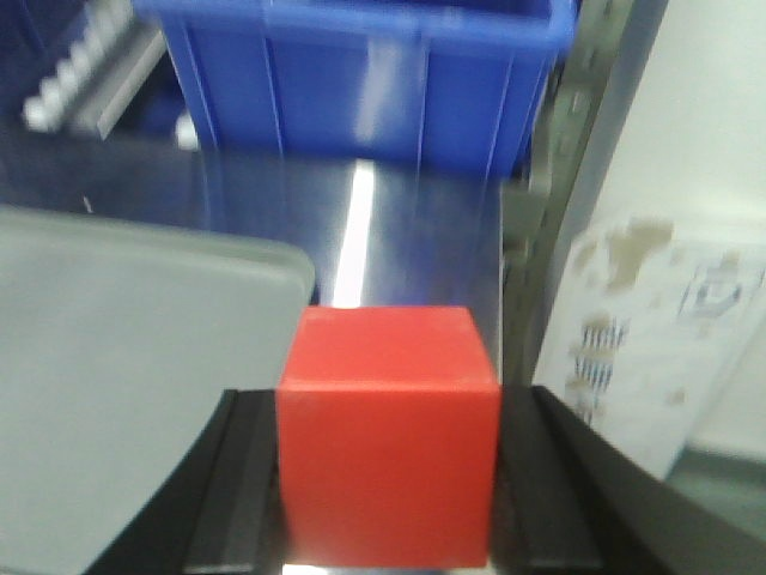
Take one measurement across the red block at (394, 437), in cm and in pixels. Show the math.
Actual size ≈ 3.1 cm
Edge pixels: (279, 437), (497, 437)
Size in pixels = 497 − 279 = 218 px
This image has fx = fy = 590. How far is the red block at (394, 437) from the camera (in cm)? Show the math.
Distance from the camera = focal length × actual size ÷ size in pixels = 590 × 3.1 ÷ 218 = 8.4 cm
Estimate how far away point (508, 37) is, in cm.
44.9
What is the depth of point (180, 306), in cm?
41.2
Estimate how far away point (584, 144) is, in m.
0.652
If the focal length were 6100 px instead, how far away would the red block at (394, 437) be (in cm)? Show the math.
Distance from the camera = focal length × actual size ÷ size in pixels = 6100 × 3.1 ÷ 218 = 86.7 cm
